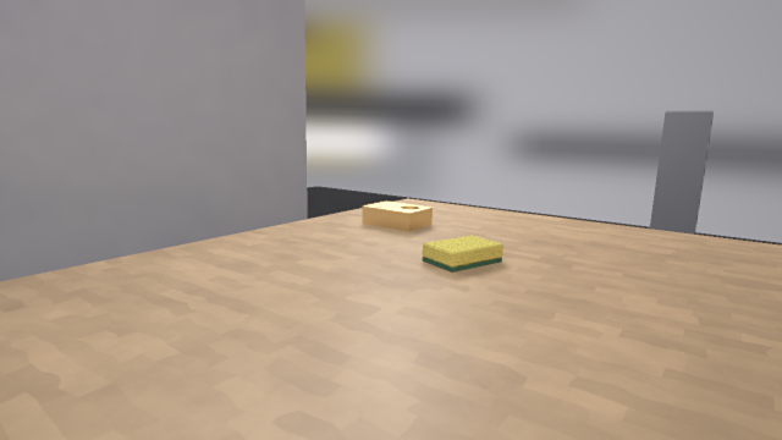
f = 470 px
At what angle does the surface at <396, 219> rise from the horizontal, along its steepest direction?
about 90°
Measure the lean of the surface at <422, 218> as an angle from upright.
about 1°
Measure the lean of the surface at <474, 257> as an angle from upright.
about 0°
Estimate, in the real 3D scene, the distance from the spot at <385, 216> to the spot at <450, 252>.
about 25.8 cm
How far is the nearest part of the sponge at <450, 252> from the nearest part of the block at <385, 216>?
about 14.7 cm
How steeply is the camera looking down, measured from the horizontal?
about 11°
